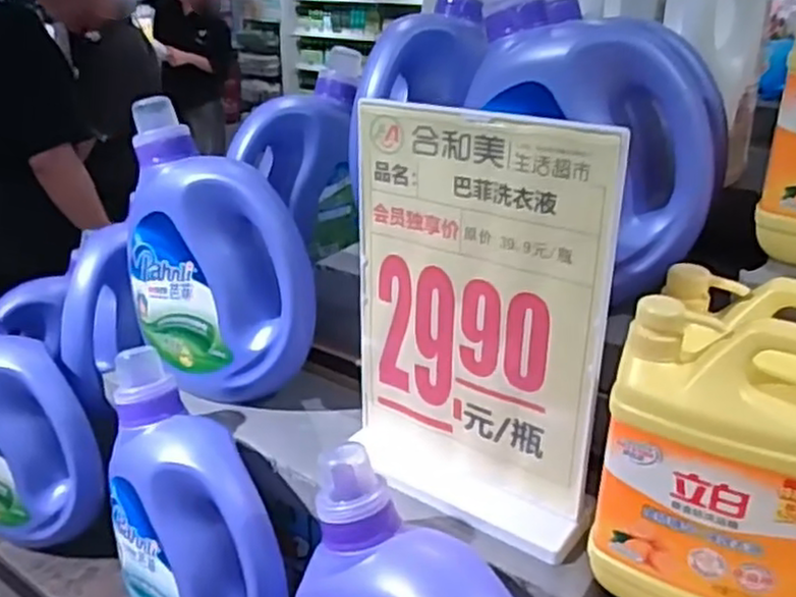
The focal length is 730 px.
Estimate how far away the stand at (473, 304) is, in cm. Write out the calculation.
Edge pixels: (496, 114), (450, 516)
Real size ≈ 32.2 cm
Size in the image = √((496 - 450)² + (516 - 114)²) = 405 px
Distance from the camera = focal length × real size / size in the image = 730 × 32.2 / 405 = 58.0 cm
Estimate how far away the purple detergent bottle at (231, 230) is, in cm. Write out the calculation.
Edge pixels: (183, 124), (183, 390)
Real size ≈ 26.7 cm
Size in the image = 390 - 124 = 266 px
Distance from the camera = focal length × real size / size in the image = 730 × 26.7 / 266 = 73.3 cm
